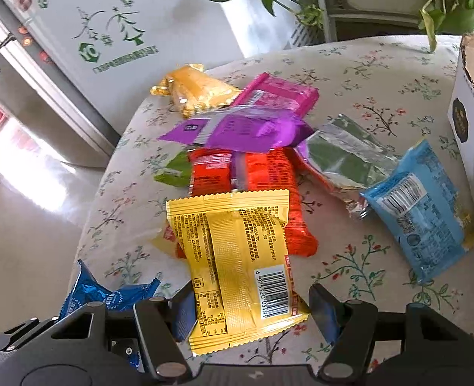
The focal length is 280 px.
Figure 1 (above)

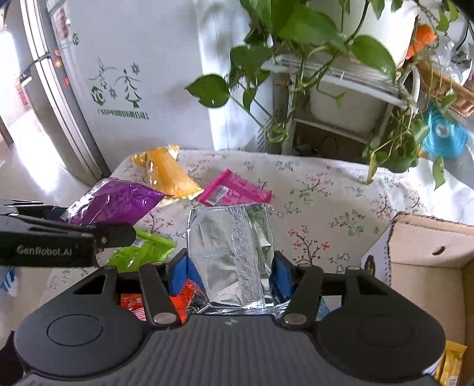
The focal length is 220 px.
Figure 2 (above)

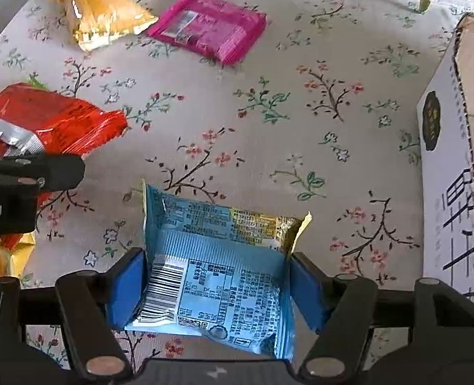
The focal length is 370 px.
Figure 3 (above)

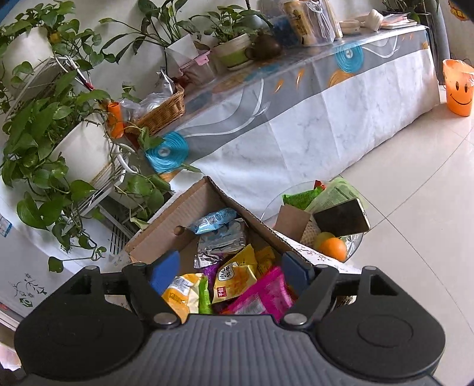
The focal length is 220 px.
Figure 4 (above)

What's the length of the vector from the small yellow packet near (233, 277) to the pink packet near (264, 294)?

~2.4 inches

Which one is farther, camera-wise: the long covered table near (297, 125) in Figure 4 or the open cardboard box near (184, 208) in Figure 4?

the long covered table

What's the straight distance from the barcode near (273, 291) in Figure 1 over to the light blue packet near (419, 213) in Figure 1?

~4.0 inches

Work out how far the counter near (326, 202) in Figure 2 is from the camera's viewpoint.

~11.5 inches

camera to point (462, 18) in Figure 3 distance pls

~6.7 inches

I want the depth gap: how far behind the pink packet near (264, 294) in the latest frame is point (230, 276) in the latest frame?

~2.3 inches

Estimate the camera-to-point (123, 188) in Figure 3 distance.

~8.9 inches

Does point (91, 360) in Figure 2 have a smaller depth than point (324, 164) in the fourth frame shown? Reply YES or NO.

YES

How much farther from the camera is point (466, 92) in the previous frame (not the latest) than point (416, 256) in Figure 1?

2.6 inches

